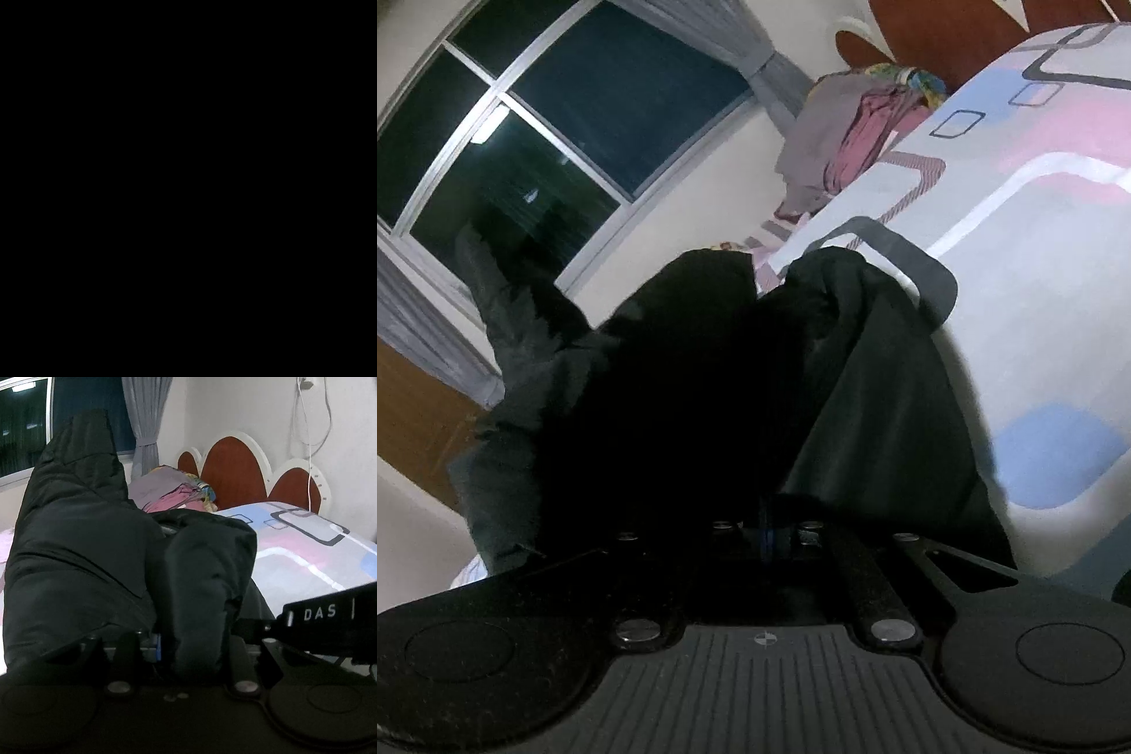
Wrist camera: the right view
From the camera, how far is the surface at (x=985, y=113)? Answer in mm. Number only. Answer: 418
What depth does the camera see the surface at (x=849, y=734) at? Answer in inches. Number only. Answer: 1.5
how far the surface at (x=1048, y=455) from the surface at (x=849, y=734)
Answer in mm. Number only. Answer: 183
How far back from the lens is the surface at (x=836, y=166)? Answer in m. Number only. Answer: 1.181
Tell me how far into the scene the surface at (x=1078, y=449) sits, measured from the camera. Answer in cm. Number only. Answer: 15.8
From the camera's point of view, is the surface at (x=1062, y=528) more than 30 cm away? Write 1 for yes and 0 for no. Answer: 0
